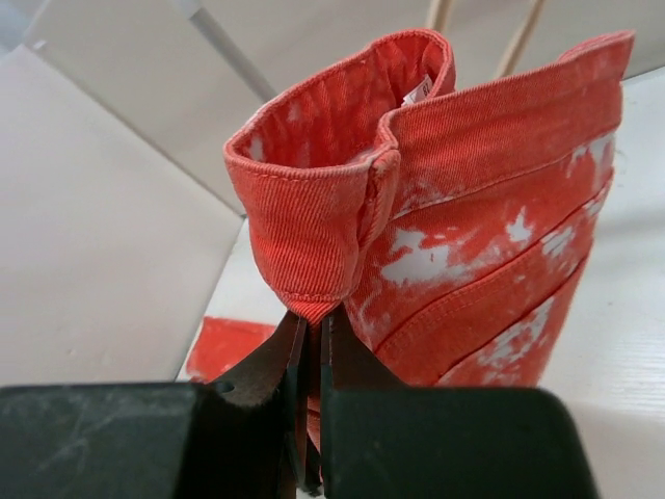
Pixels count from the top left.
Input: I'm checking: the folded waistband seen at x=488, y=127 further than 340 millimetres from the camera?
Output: no
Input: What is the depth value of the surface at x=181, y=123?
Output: 908 millimetres
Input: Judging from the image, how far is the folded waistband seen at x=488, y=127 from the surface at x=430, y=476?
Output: 138 millimetres
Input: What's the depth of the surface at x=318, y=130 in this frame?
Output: 156 millimetres
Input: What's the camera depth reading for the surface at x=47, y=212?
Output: 770 millimetres
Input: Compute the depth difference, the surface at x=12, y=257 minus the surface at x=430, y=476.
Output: 695 millimetres
